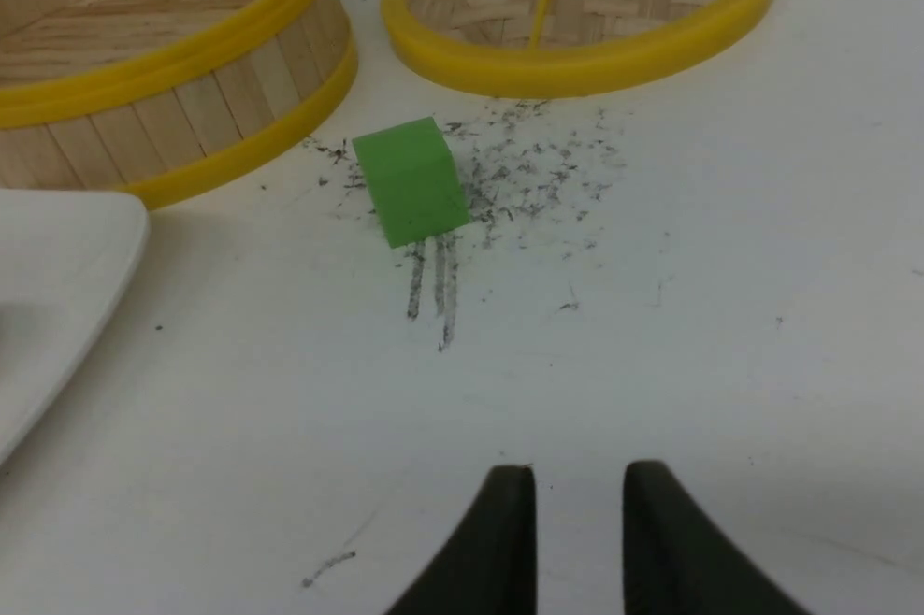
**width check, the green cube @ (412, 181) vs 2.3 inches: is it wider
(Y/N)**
N

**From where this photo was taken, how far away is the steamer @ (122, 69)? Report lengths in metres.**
About 0.353 metres.

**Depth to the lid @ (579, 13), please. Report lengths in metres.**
Somewhere near 0.429 metres.

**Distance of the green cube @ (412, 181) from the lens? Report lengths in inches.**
About 13.2 inches from the camera.

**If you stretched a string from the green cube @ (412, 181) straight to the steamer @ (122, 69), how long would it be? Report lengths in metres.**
0.133 metres

